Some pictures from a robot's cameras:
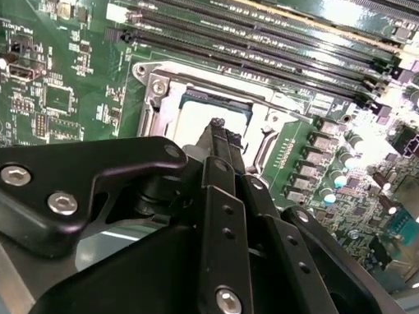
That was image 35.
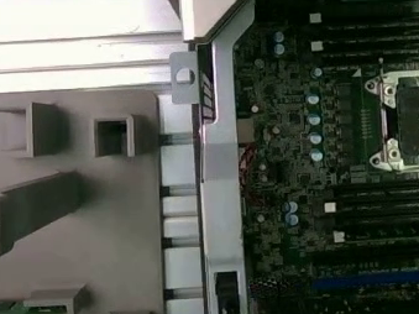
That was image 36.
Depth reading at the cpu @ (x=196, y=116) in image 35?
191 millimeters

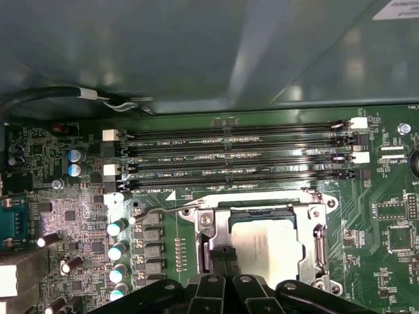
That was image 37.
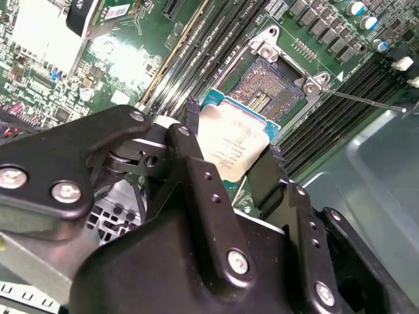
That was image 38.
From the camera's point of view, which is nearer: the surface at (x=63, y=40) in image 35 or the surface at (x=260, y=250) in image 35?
The surface at (x=260, y=250) in image 35

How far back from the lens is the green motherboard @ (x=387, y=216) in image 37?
169 millimeters

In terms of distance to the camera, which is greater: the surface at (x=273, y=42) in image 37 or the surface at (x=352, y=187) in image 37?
The surface at (x=352, y=187) in image 37

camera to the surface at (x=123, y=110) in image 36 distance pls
381 millimeters

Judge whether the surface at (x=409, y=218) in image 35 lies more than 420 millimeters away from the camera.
No

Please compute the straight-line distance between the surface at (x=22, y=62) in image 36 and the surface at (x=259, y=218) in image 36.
218 millimeters

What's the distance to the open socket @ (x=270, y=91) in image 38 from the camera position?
211 millimeters

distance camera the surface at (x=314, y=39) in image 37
79 millimeters

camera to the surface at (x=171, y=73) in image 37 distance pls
110 millimeters

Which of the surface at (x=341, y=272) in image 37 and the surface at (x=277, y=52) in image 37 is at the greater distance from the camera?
The surface at (x=341, y=272) in image 37

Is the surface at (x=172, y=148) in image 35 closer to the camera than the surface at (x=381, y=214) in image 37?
Yes

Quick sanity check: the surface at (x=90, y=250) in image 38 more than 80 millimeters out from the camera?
No

